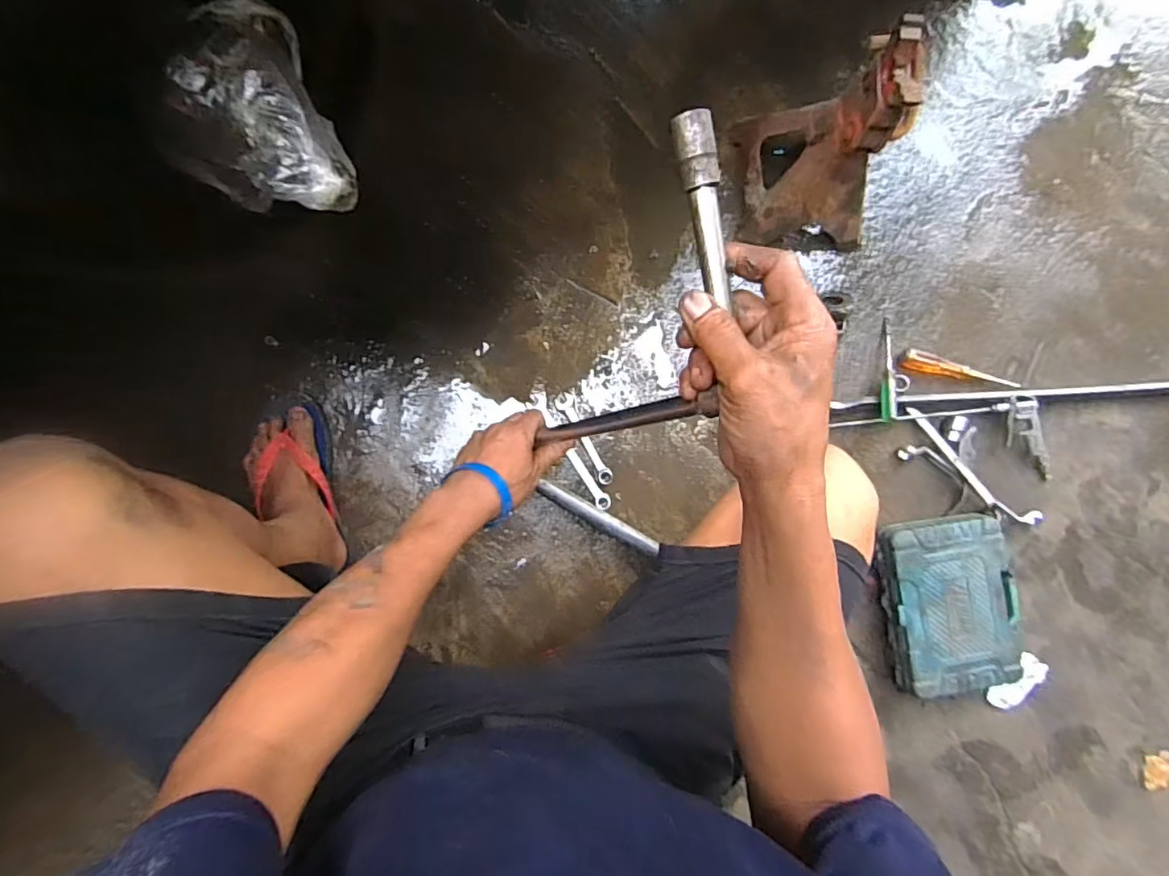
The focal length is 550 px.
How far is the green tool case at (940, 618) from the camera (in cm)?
81.7
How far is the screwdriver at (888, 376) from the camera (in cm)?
83.8
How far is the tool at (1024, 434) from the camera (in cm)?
84.9
